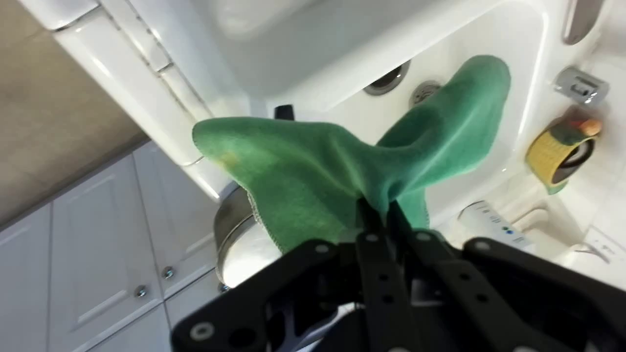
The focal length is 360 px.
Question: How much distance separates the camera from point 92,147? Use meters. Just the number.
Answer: 1.201

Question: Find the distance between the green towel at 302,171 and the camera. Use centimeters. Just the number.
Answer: 17.5

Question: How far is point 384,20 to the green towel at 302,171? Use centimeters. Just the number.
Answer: 34.8

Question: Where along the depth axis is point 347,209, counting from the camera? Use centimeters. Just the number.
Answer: 17.0

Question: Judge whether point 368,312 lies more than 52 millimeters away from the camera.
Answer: Yes

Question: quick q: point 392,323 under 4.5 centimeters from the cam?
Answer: No

